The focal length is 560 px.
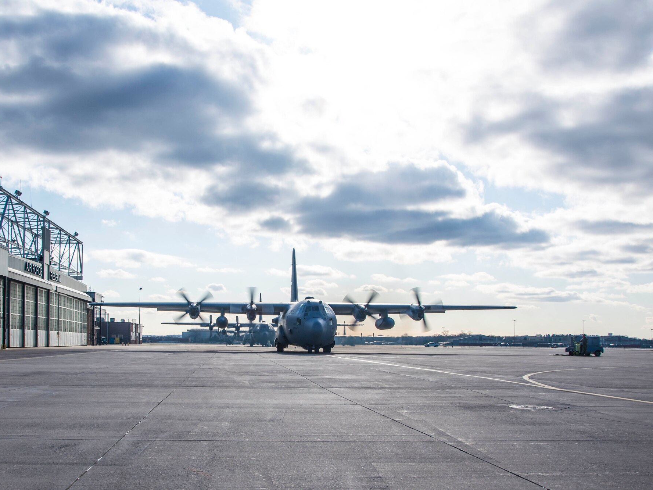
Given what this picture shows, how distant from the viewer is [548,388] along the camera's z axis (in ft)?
55.1

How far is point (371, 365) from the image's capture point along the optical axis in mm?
27663

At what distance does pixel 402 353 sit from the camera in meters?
56.7

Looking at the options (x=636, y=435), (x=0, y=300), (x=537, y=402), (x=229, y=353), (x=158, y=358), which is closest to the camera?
(x=636, y=435)

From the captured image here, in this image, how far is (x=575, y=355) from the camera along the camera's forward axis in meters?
55.3

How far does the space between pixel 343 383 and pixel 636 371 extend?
672 inches

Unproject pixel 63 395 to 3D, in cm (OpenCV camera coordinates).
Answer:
(-626, 359, 1342)

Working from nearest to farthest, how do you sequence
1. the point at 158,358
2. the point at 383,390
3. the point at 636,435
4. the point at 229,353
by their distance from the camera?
the point at 636,435
the point at 383,390
the point at 158,358
the point at 229,353

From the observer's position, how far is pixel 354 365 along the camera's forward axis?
2787cm

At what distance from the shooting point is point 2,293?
68396 mm

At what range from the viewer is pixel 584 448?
26.3 feet

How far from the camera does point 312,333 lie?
43.5m

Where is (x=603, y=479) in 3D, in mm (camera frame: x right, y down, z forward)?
(3132, 2652, 6335)

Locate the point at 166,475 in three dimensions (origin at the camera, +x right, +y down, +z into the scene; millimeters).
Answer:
(-1810, 2605, 6362)

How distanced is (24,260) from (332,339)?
5000cm

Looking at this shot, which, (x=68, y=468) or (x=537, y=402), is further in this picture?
(x=537, y=402)

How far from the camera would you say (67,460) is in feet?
22.9

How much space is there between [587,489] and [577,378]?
654 inches

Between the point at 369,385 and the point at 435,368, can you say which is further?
the point at 435,368

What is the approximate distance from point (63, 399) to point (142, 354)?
32.7 m

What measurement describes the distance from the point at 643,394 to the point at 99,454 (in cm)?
1437

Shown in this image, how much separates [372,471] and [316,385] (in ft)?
33.8

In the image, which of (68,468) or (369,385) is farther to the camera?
(369,385)
